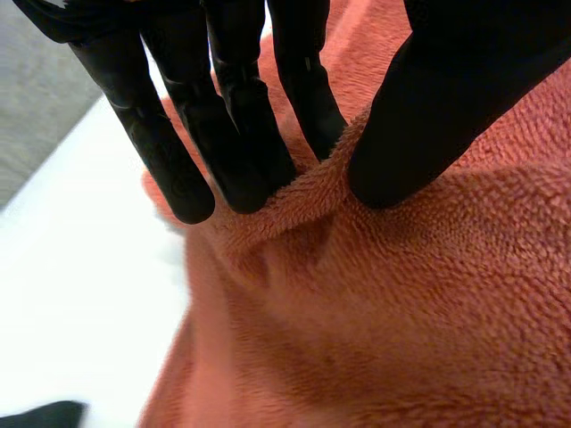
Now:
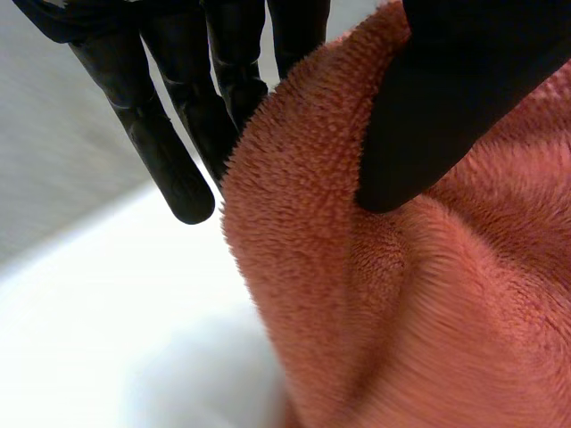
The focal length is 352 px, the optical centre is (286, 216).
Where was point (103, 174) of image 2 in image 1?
[5, 145]
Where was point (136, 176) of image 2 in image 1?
[45, 137]
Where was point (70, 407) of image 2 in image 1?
[54, 355]
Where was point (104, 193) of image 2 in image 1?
[18, 165]
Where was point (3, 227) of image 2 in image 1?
out of view
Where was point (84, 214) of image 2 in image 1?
[6, 195]
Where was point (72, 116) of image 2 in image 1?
out of view
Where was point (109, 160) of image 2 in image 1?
[3, 127]
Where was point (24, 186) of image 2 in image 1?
out of view
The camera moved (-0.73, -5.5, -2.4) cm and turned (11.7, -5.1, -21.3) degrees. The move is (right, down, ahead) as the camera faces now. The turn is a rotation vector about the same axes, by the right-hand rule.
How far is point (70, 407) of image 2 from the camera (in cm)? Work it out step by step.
Match in image 1: (54, 355)
Lens distortion: small
Without the rotation = (54, 355) rotated by (-11.7, 5.1, 21.3) degrees = (33, 338)
Parallax in y = 338 - 407 = -69 px
Pixels from centre = 338 - 216 = 122 px
Depth = (focal length * move down - pixels from centre * move ahead) / parallax = (352 * (-5.5) - 122 * (-2.4)) / (-69) = (-1936 - (-292.8)) / (-69) = -1643.2 / (-69) = 23.8 cm
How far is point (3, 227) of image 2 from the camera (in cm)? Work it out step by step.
Match in image 1: out of view, so can't triangulate
Depth ≈ 47.3 cm
